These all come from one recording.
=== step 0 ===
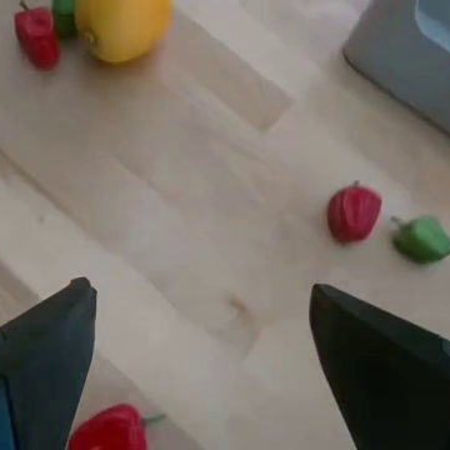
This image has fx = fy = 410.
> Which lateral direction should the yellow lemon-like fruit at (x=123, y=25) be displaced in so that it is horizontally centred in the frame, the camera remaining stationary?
right
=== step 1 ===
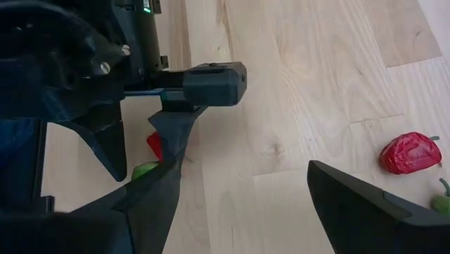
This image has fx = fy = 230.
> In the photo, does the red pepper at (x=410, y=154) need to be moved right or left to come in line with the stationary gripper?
left
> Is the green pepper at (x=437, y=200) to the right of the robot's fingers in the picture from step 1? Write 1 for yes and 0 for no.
1
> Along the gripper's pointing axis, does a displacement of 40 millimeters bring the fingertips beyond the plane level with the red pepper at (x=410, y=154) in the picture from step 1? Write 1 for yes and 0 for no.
0
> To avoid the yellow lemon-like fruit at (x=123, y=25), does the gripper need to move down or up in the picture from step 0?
down
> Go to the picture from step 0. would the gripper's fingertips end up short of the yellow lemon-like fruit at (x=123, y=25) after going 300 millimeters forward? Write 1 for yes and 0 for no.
0
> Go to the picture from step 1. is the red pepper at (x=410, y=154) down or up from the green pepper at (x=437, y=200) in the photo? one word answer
up
